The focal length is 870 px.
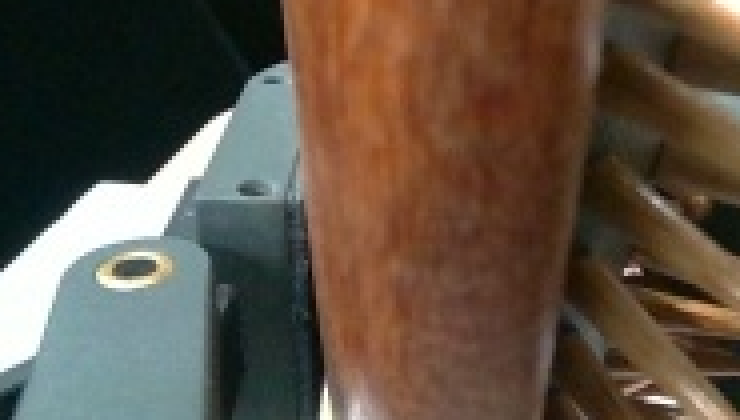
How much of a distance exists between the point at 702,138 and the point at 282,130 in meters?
0.05

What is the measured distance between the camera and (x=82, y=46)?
1207 millimetres

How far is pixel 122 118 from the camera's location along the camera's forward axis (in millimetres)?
1264

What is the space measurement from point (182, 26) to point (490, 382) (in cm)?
130.1

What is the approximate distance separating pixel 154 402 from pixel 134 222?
44.2 centimetres

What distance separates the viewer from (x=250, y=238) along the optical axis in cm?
8.3

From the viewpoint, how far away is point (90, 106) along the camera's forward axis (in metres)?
1.23

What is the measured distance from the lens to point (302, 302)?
8.5 centimetres

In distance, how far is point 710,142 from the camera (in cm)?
6.2

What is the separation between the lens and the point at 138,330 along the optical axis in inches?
2.76

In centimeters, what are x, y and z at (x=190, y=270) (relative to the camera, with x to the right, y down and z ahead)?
(-1.5, 0.5, 7.8)

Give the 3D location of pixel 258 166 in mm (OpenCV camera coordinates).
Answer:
(-11, -5, 88)

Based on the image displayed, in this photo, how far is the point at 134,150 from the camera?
128.5 centimetres

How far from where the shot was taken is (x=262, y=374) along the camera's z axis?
8.8cm

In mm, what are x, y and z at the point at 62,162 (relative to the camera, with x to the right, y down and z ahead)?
(-419, -68, 1218)
